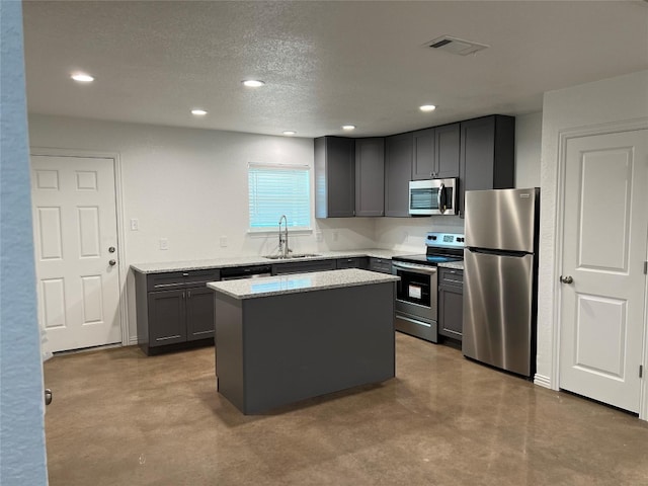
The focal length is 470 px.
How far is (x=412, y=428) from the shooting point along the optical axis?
3.16 m

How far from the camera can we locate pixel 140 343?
504 cm

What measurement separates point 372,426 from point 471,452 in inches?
26.0

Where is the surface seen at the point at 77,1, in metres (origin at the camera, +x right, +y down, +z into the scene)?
(-1.08, -1.06, 2.07)

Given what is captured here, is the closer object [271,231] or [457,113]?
[457,113]

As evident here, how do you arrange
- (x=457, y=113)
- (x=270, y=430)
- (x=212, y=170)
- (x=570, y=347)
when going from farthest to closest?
1. (x=212, y=170)
2. (x=457, y=113)
3. (x=570, y=347)
4. (x=270, y=430)

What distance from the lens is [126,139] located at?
499cm

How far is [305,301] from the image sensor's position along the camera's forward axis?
11.5ft

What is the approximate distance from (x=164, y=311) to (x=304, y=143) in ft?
9.28

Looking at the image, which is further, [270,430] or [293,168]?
[293,168]

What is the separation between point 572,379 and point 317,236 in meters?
3.55

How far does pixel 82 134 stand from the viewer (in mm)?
4754

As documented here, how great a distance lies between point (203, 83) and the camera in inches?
134

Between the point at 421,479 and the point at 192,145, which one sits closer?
the point at 421,479

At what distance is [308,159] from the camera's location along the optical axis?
20.5 feet

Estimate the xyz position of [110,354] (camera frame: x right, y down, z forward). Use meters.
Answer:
(-2.17, 1.14, 4.80)

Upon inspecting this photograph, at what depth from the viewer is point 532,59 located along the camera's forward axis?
115 inches

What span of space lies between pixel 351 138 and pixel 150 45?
386cm

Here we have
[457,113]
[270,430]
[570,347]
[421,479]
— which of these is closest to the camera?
[421,479]

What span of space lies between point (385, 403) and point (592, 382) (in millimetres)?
1588

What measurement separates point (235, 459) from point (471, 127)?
3882 mm

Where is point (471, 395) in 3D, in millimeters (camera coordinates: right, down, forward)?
(1163, 1203, 3721)

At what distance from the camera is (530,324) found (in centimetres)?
399
